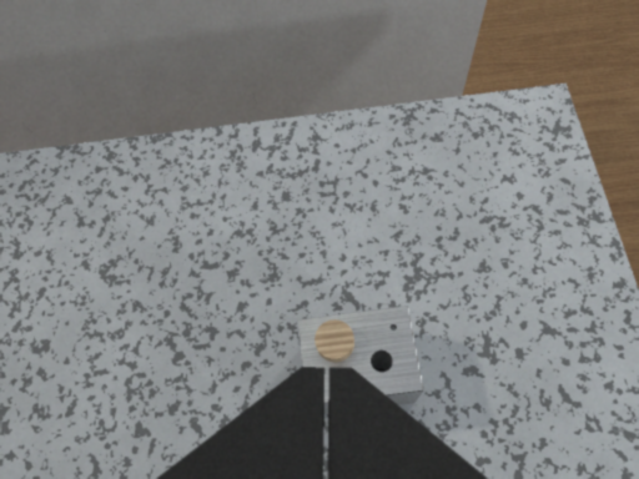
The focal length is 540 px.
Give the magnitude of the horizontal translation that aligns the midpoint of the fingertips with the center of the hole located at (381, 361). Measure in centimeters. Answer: 6.0 cm
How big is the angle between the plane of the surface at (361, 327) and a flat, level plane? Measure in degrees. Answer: 0 degrees
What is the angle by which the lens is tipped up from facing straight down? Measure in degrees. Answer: 24 degrees
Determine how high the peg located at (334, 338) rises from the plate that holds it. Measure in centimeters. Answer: 1.2 cm
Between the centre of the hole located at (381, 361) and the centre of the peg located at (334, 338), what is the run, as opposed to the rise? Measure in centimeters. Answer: 3.3 cm
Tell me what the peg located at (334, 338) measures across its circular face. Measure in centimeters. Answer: 2.6 cm
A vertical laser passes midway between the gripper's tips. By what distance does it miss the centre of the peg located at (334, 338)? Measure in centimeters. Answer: 7.0 cm
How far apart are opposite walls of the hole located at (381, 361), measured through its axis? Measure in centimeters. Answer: 1.5 cm
